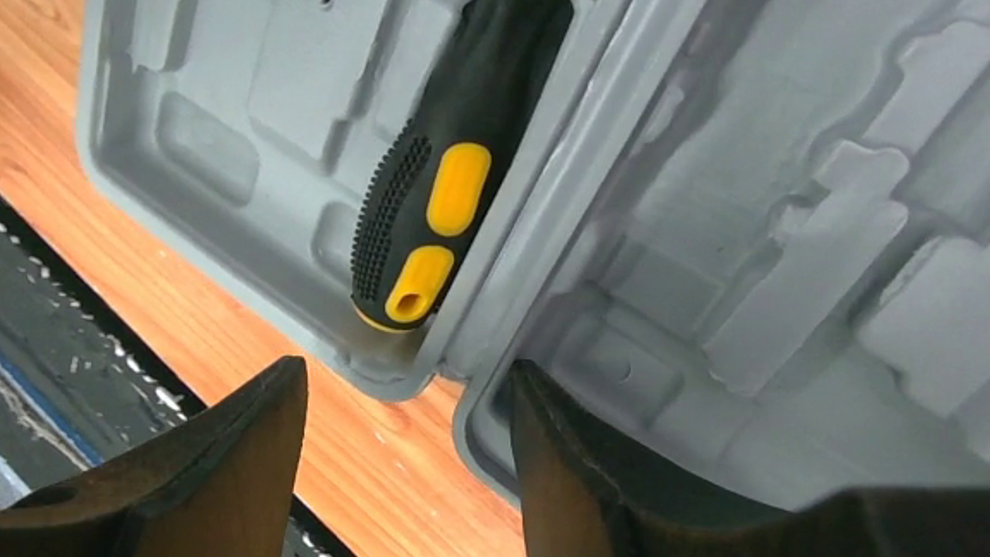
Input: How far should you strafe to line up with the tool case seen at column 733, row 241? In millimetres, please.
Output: I'd say 60 millimetres right.
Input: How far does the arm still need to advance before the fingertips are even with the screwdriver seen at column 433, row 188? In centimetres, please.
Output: 1.5 centimetres ahead.
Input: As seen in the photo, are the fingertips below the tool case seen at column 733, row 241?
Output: Yes.
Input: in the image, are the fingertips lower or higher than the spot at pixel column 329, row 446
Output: In the image, the fingertips appear higher than the spot at pixel column 329, row 446.
